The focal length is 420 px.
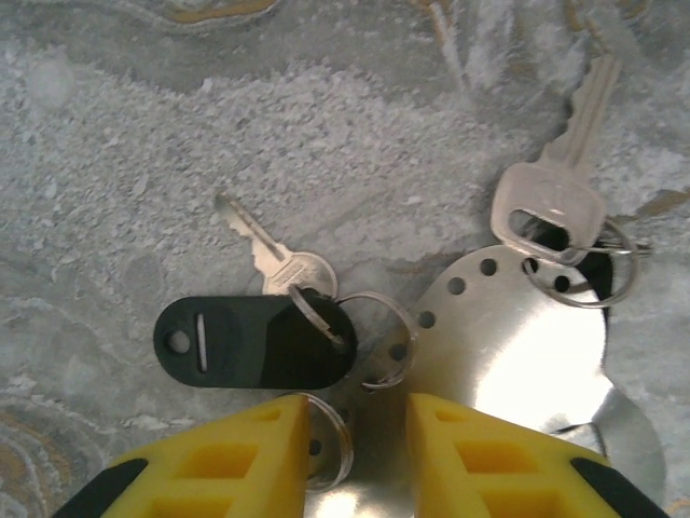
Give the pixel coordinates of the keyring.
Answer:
(383, 299)

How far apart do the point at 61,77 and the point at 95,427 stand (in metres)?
0.09

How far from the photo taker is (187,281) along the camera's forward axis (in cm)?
10.4

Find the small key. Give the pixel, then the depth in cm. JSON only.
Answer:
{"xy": [264, 250], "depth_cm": 10.3}

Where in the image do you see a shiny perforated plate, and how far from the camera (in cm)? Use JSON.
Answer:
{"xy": [518, 356], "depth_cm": 9.9}

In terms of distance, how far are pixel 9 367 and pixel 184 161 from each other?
0.223 ft

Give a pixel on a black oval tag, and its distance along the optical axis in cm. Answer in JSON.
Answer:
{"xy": [253, 343], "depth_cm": 9.7}

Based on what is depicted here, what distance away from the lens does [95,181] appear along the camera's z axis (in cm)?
10.4

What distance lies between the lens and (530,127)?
0.10 metres

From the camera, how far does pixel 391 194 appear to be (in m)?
0.10

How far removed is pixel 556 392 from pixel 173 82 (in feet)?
0.39

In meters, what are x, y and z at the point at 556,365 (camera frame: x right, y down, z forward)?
(0.048, 0.025, 0.098)

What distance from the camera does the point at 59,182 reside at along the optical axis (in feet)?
0.34

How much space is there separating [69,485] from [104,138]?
0.09 meters

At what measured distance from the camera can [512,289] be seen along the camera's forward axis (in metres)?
0.10

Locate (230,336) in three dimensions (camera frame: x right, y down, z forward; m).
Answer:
(-0.028, 0.018, 0.098)

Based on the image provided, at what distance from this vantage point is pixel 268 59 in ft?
0.34

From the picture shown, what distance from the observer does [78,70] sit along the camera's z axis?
10.5 centimetres

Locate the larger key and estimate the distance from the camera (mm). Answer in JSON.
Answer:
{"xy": [552, 188], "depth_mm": 102}
